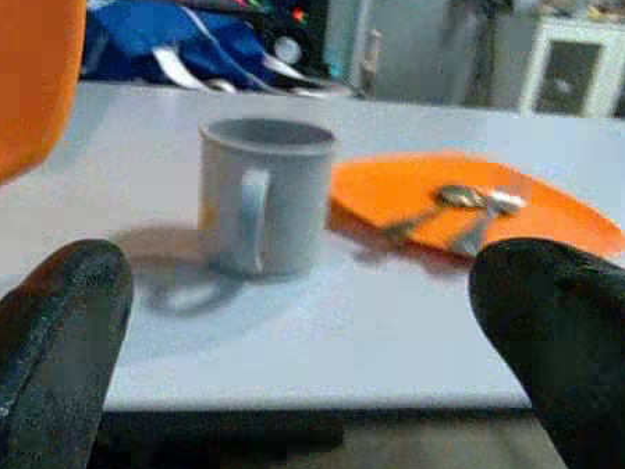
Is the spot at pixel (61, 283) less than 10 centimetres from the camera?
yes

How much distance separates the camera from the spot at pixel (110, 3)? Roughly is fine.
about 86 centimetres

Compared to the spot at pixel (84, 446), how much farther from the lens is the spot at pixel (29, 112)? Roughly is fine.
about 8 centimetres

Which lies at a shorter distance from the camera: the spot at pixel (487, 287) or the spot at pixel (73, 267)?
the spot at pixel (73, 267)

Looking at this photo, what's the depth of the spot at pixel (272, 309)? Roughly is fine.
about 30 centimetres

